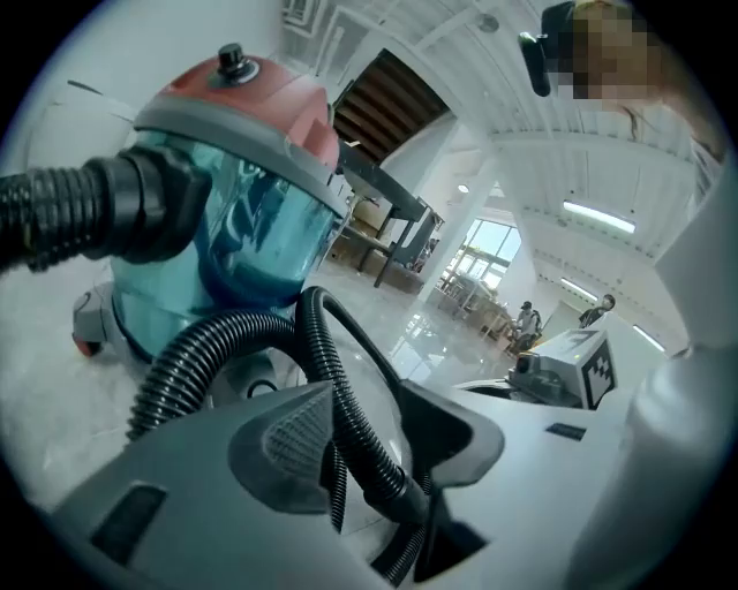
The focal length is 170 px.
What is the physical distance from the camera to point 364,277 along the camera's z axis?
5.967ft

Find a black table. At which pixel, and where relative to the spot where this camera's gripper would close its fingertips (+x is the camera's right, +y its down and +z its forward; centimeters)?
[394,197], offset (20.9, -84.5, 114.8)

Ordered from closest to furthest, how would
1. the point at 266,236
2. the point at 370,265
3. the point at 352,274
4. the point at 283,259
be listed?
the point at 266,236, the point at 283,259, the point at 352,274, the point at 370,265

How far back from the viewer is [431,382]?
600 mm

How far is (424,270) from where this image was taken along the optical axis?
262.9 centimetres

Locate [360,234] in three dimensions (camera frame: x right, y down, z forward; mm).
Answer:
(-60, -530, 1412)

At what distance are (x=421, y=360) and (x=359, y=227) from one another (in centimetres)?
160.8

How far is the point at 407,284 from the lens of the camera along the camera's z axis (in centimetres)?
240.7

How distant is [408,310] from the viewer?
4.923ft

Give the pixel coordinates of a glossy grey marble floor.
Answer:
(427, 334)

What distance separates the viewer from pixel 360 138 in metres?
2.48

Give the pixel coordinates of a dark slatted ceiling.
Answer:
(385,98)

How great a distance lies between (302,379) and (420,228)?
271.1 cm

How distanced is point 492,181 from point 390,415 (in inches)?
131.87

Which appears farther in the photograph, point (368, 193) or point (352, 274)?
point (352, 274)

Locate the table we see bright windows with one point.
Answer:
(484, 248)

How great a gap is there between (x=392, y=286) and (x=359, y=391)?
200.3cm

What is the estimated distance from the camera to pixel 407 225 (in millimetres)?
1471

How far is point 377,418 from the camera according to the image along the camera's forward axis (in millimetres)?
338

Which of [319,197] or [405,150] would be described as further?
[405,150]

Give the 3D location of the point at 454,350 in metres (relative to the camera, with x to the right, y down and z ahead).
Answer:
(0.634, 0.389, 1.159)
